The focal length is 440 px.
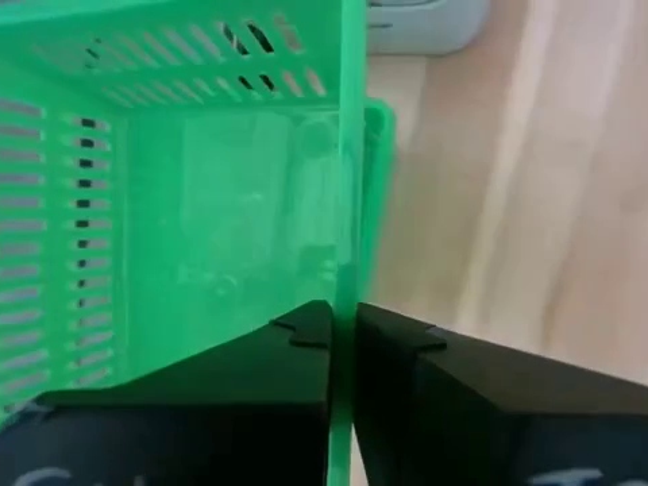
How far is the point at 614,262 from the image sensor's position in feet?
0.755

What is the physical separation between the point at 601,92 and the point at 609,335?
4.93 inches

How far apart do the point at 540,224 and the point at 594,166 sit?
38 millimetres

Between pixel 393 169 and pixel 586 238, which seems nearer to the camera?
pixel 586 238

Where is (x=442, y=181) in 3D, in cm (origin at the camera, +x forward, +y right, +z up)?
(26.3, 6.9, 3.6)

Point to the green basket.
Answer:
(339, 257)

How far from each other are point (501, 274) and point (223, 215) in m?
0.161

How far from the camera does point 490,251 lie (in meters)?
0.255

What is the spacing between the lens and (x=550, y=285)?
24.4 centimetres

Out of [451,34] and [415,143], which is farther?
[415,143]

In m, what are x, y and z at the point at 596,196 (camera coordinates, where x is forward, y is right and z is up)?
(0.231, 0.139, 0.024)

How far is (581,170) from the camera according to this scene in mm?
233

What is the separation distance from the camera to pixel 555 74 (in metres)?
0.235

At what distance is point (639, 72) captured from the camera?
220 millimetres

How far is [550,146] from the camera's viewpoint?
238mm

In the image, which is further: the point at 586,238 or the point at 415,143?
the point at 415,143

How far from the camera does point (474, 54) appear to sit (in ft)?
0.824

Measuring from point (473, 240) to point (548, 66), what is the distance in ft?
0.327
